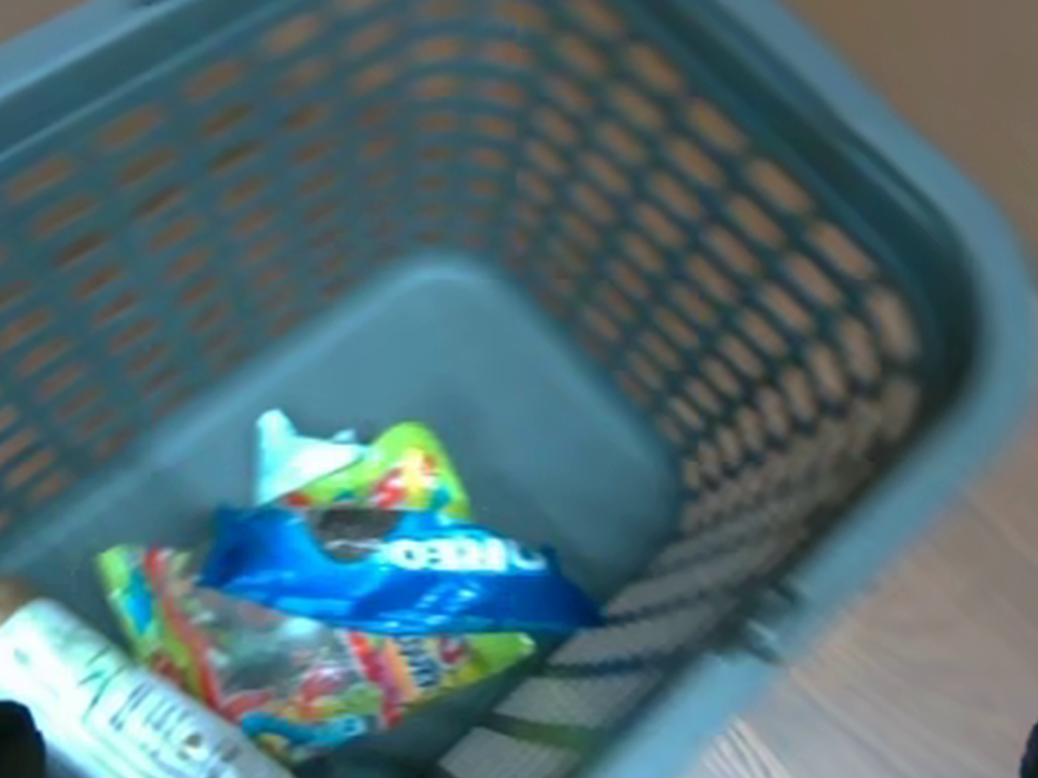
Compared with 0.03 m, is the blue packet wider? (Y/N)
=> Y
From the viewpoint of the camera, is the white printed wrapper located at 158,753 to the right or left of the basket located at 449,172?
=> Left
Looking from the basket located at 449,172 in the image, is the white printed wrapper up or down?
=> Down
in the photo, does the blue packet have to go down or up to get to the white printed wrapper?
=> Down
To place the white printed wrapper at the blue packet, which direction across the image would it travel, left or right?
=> Right
